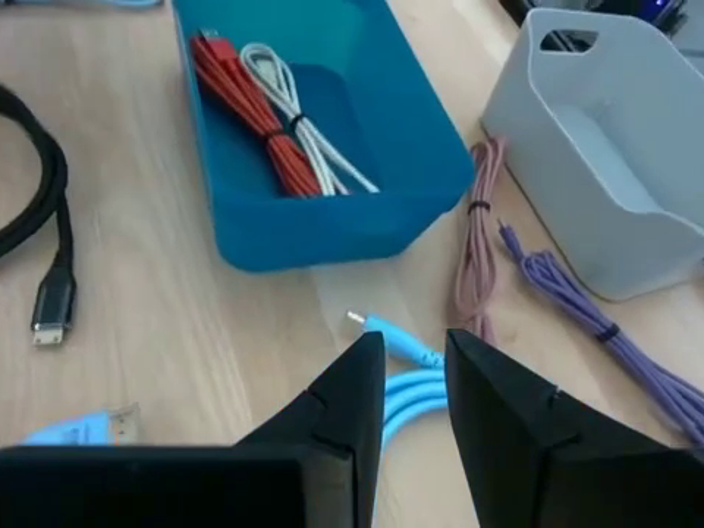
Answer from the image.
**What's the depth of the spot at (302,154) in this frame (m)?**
0.274 m

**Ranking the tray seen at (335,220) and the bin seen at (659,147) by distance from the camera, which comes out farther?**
the bin

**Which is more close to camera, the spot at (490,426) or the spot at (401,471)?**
the spot at (490,426)

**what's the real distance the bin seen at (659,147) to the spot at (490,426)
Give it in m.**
0.377 m

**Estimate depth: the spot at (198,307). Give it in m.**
0.226 m

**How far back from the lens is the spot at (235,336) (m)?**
0.223 m

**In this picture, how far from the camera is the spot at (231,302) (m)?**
0.232 m

